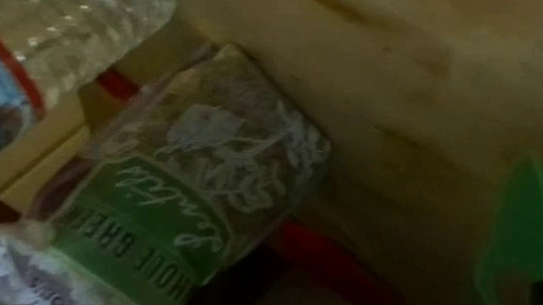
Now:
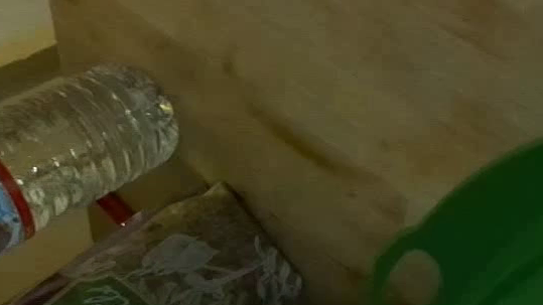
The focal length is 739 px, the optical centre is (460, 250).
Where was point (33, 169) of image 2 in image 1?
[32, 43]
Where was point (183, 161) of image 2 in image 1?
[185, 22]
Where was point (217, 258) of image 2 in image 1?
[243, 127]
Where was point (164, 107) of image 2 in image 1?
out of view
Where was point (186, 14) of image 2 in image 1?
out of view
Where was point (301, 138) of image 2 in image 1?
out of view
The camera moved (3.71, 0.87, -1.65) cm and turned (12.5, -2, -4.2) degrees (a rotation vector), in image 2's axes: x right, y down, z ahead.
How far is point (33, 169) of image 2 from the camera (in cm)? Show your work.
Same point in image 1: (32, 43)
Lens distortion: small
Without the rotation = (32, 43) rotated by (-12.5, 2, 4.2) degrees = (91, 184)
Parallax in x = 91 − 33 = 58 px
Pixels from centre = 91 − 460 = -369 px
Depth = (focal length × move right − pixels from centre × move ahead) / parallax = (739 × 3.71 − (-369) × (-1.65)) / 58 = (2741.69 − 608.85) / 58 = 2132.84 / 58 = 36.8 cm
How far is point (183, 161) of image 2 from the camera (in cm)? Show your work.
Same point in image 1: (185, 22)
Lens distortion: small
Without the rotation = (185, 22) rotated by (-12.5, 2, 4.2) degrees = (236, 174)
Parallax in x = 236 − 183 = 53 px
Pixels from centre = 236 − 460 = -224 px
Depth = (focal length × move right − pixels from centre × move ahead) / parallax = (739 × 3.71 − (-224) × (-1.65)) / 53 = (2741.69 − 369.6) / 53 = 2372.09 / 53 = 44.8 cm
